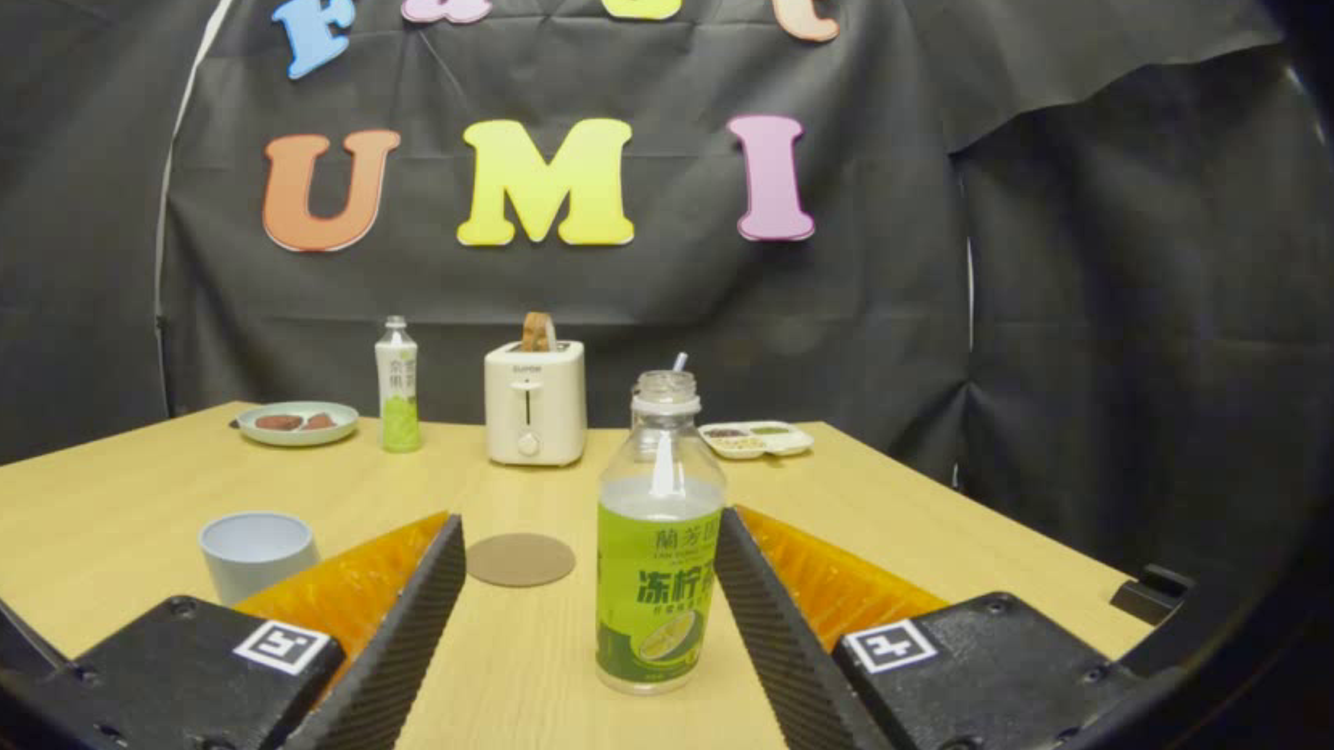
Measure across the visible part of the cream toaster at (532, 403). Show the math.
Actual size ≈ 13.1 cm
Edges: (485, 403), (584, 403)
Size in the image = 584 − 485 = 99 px
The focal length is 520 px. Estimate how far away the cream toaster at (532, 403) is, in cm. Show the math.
Distance = focal length × actual size ÷ size in the image = 520 × 13.1 ÷ 99 = 68.8 cm
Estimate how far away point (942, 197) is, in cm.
84.8
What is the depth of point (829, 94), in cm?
90.2
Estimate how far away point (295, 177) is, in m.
0.94
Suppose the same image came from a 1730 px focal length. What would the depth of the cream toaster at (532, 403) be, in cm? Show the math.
Distance = focal length × actual size ÷ size in the image = 1730 × 13.1 ÷ 99 = 228.9 cm
